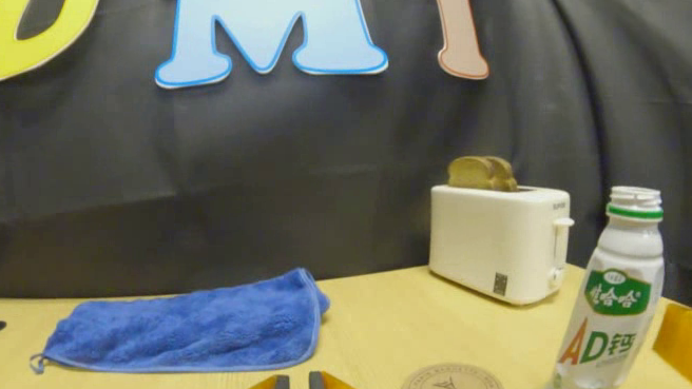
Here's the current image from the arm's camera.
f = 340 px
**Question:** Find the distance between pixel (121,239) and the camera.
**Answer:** Estimated at 47.4 cm.

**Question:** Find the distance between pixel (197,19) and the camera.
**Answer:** Estimated at 48.4 cm.

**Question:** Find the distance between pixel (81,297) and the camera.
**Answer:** Estimated at 45.6 cm.

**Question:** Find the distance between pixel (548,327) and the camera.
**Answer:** Estimated at 35.3 cm.

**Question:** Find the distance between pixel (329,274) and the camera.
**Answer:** Estimated at 59.8 cm.

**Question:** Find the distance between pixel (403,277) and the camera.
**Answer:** Estimated at 59.3 cm.

